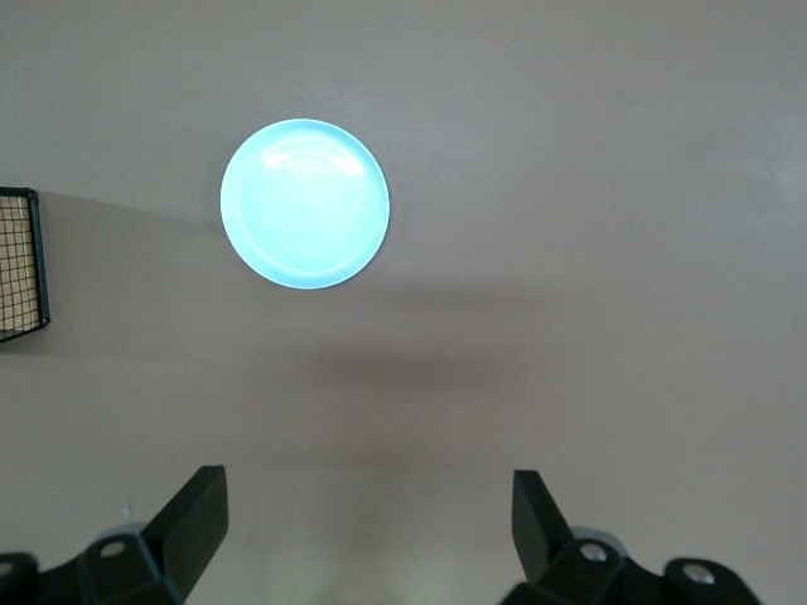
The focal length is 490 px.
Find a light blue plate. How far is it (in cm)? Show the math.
Pixel: (304, 188)
Opposite edges: (305, 120), (305, 288)
Apparent span = 288 - 120 = 168 px
Real span ~ 18.6 cm
Depth = focal length * real span / apparent span = 490 * 18.6 / 168 = 54.2 cm
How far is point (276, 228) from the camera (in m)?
0.558
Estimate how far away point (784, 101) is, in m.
0.554
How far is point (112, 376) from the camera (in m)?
0.588
